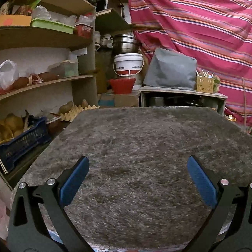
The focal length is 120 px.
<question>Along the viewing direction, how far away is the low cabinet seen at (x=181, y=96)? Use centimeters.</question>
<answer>It's 99.0 centimeters away.</answer>
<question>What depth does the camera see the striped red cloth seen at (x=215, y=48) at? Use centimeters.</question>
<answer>83.0 centimeters.</answer>
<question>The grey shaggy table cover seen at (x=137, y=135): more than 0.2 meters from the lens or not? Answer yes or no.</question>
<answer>yes</answer>
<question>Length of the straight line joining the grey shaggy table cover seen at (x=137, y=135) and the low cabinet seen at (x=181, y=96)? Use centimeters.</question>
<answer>approx 83.2 centimeters</answer>
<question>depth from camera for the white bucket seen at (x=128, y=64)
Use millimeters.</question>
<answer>I'd estimate 1028 millimeters.</answer>
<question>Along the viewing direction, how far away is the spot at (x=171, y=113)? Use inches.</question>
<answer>Close to 20.6 inches.</answer>
